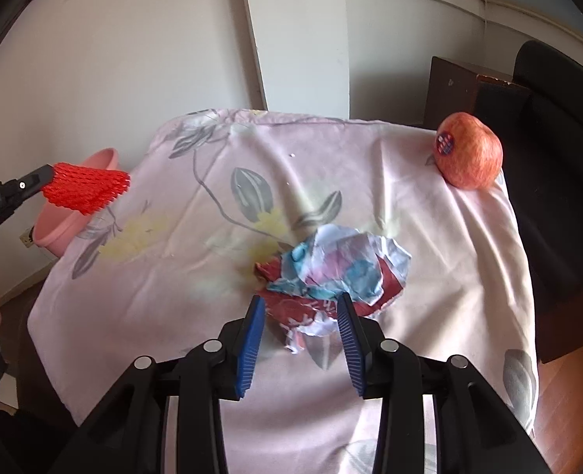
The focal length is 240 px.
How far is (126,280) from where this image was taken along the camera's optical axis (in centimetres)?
19.2

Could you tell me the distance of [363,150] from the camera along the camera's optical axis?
0.259 metres

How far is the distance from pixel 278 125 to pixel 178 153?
0.158 metres

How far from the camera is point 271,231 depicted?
0.686ft

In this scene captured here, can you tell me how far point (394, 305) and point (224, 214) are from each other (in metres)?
0.173

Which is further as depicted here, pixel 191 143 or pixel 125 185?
pixel 191 143

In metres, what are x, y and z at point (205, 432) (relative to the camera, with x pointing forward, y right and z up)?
(0.042, -0.022, -0.048)

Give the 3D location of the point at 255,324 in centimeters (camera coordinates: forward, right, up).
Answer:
(9.8, -1.6, -3.7)

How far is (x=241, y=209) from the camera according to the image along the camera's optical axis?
231 mm

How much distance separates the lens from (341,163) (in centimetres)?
25.3

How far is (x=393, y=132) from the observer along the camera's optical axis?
0.840ft

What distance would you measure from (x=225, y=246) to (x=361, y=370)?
0.534 ft

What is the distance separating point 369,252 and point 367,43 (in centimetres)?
105.4

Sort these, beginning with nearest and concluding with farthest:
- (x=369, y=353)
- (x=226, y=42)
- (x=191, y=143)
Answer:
1. (x=369, y=353)
2. (x=191, y=143)
3. (x=226, y=42)

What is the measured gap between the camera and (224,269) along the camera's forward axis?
18.9 centimetres

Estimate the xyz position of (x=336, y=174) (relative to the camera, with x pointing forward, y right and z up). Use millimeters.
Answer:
(244, 47, 66)

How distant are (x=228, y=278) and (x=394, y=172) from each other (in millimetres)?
193

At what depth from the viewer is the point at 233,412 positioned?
0.394ft

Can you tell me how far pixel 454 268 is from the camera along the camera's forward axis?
0.161 meters

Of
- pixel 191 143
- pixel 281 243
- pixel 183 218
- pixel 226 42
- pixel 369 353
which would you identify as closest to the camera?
pixel 369 353

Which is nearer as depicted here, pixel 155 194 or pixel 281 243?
pixel 281 243

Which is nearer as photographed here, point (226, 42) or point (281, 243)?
point (281, 243)

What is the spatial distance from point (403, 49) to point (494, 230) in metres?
1.094
